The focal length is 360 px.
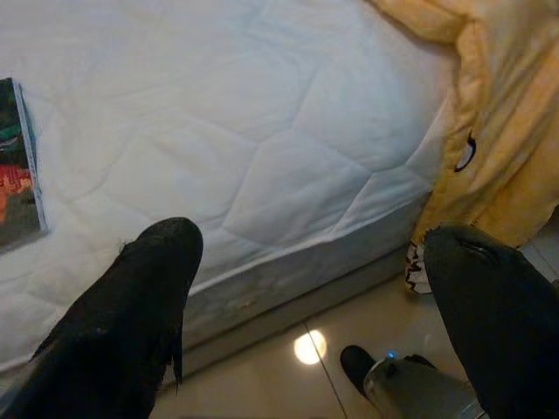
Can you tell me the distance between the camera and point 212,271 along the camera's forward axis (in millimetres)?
347

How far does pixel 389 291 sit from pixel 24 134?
74.2 centimetres

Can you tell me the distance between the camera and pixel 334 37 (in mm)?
347

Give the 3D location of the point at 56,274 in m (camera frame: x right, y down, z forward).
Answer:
(-0.202, 0.056, 0.317)

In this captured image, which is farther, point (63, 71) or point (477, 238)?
point (63, 71)

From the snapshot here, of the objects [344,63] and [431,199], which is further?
[431,199]

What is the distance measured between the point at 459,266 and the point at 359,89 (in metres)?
0.278

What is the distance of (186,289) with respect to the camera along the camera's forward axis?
0.092 metres

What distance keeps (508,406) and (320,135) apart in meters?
0.282

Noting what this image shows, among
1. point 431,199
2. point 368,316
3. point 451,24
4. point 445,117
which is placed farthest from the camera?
point 368,316

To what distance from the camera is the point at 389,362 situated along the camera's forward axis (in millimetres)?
472

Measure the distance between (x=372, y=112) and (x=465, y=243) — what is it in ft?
0.868

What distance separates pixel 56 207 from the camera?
1.062 ft

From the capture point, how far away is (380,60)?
0.333 metres

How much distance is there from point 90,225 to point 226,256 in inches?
4.92

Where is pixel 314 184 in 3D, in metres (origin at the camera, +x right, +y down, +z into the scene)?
(0.030, -0.025, 0.332)

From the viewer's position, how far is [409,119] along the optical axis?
32.7cm

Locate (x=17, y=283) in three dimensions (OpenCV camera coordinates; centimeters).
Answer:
(-23.5, 6.3, 31.5)

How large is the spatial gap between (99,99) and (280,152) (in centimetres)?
19.9

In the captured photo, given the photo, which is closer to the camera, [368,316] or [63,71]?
[63,71]

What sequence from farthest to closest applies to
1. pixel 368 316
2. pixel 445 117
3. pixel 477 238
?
pixel 368 316, pixel 445 117, pixel 477 238

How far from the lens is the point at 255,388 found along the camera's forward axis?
80.7 cm

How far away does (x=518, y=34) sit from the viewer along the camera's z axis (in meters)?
0.301
